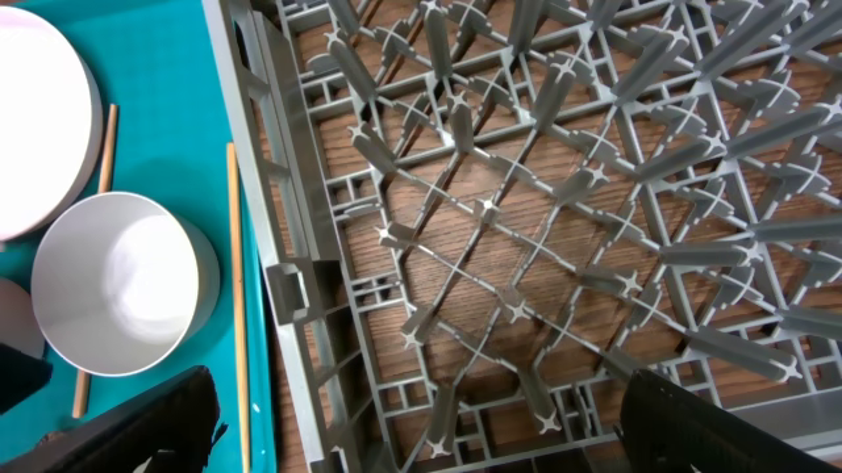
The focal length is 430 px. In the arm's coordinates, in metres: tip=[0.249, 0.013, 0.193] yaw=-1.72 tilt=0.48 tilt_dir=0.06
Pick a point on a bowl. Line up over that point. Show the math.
Bowl: at (126, 267)
Spot straight below the gripper: (449, 296)
Error right in the picture ~ -0.239 m
Error up in the picture ~ 0.019 m
Picture right, in the arm's axes = (cos(yaw), sin(yaw)) = (cos(-1.72), sin(-1.72)) = (-0.149, -0.989)
Picture up, in the arm's axes = (-sin(yaw), cos(yaw)) = (0.989, -0.149)
Move = error right * picture right + error up * picture up = -0.239 * (-0.149, -0.989) + 0.019 * (0.989, -0.149) = (0.054, 0.234) m
Goal = tip + move = (0.249, 0.013) + (0.054, 0.234) = (0.303, 0.247) m
Distance to move = sqrt(0.054**2 + 0.234**2) = 0.240 m
Lined up to begin with (within 0.02 m)? 0.240 >= 0.02, so no
